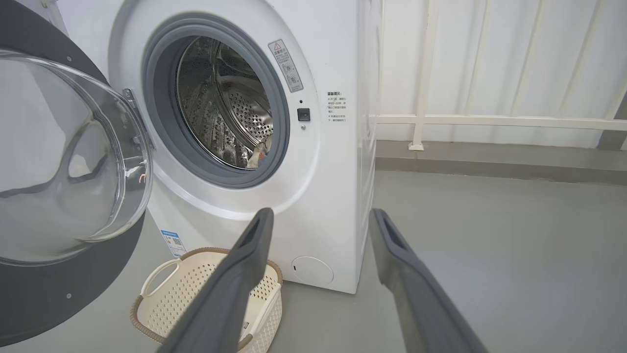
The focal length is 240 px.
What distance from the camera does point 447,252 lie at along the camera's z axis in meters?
0.66

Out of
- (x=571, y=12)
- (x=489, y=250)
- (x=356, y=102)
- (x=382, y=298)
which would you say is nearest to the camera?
(x=356, y=102)

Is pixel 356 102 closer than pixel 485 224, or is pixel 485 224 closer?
pixel 356 102

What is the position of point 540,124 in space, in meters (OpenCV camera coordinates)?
(0.894, -0.202, 0.915)

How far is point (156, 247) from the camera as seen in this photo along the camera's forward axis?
2.579 ft

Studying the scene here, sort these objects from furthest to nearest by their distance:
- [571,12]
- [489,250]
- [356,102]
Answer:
[571,12], [489,250], [356,102]

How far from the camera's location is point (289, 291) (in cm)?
59.3

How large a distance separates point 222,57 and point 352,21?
1.599 ft

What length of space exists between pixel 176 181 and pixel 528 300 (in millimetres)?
844

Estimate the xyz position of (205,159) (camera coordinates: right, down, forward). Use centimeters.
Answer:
(-25.2, -3.8, 56.2)

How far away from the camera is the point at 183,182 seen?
0.56m

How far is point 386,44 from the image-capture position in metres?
0.94

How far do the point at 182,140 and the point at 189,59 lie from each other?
0.592 ft

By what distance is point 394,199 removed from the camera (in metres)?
0.90

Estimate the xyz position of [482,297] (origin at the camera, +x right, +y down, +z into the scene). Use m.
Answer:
(0.384, 0.277, 0.533)

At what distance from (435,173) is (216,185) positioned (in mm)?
893

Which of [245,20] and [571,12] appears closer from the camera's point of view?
[245,20]

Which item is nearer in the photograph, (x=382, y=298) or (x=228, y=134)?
(x=382, y=298)

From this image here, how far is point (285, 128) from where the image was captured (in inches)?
16.28

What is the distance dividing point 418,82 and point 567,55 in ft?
1.71

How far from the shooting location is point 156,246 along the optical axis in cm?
79.1

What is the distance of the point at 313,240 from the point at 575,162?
111.2cm

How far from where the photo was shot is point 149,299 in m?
0.48
